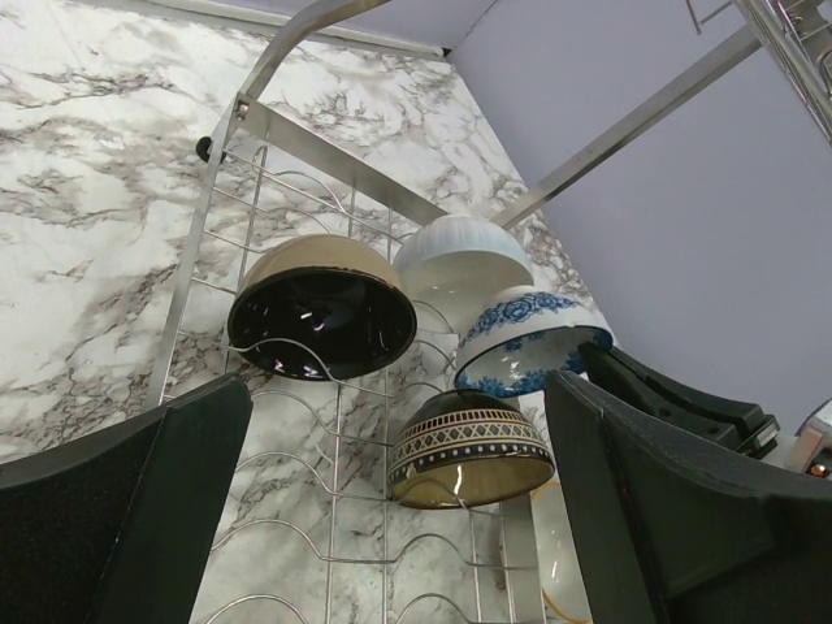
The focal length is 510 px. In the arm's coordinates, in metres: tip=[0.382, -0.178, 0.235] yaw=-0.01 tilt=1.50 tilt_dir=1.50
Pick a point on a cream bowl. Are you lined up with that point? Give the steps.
Cream bowl: pixel (562, 581)
Going straight down, the gripper lands at: (161, 522)
Offset right in the image ≈ 0.371 m
Offset up in the image ≈ -0.003 m
Image right, in the arm's axes = (cos(yaw), sin(yaw)) = (cos(-0.01), sin(-0.01)) = (1.000, -0.010)
Image up, in the arm's axes = (-sin(yaw), cos(yaw)) = (0.010, 1.000)
Move = offset right * image right + offset up * image up = 0.371 * (1.000, -0.010) + (-0.003) * (0.010, 1.000) = (0.371, -0.007) m
Goal = tip + move = (0.382, -0.178) + (0.371, -0.007) = (0.753, -0.185) m
Distance to move = sqrt(0.371^2 + (-0.007)^2) = 0.371 m
Lined up (within 0.02 m)? 0.371 >= 0.02, so no
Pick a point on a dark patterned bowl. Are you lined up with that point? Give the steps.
Dark patterned bowl: pixel (466, 451)
Going straight down, the gripper lands at: (161, 522)
Offset right in the image ≈ 0.126 m
Offset up in the image ≈ 0.035 m
Image right, in the arm's axes = (cos(yaw), sin(yaw)) = (cos(-0.01), sin(-0.01)) = (1.000, -0.010)
Image up, in the arm's axes = (-sin(yaw), cos(yaw)) = (0.010, 1.000)
Move = offset right * image right + offset up * image up = 0.126 * (1.000, -0.010) + 0.035 * (0.010, 1.000) = (0.126, 0.034) m
Goal = tip + move = (0.382, -0.178) + (0.126, 0.034) = (0.508, -0.144) m
Distance to move = sqrt(0.126^2 + 0.034^2) = 0.131 m
Lined up (within 0.02 m)? 0.131 >= 0.02, so no
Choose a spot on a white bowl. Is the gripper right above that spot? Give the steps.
White bowl: pixel (529, 332)
Going straight down, the gripper lands at: (161, 522)
Offset right in the image ≈ 0.155 m
Offset up in the image ≈ 0.112 m
Image right, in the arm's axes = (cos(yaw), sin(yaw)) = (cos(-0.01), sin(-0.01)) = (1.000, -0.010)
Image up, in the arm's axes = (-sin(yaw), cos(yaw)) = (0.010, 1.000)
Move = offset right * image right + offset up * image up = 0.155 * (1.000, -0.010) + 0.112 * (0.010, 1.000) = (0.156, 0.110) m
Goal = tip + move = (0.382, -0.178) + (0.156, 0.110) = (0.538, -0.068) m
Distance to move = sqrt(0.156^2 + 0.110^2) = 0.191 m
Lined up (within 0.02 m)? 0.191 >= 0.02, so no
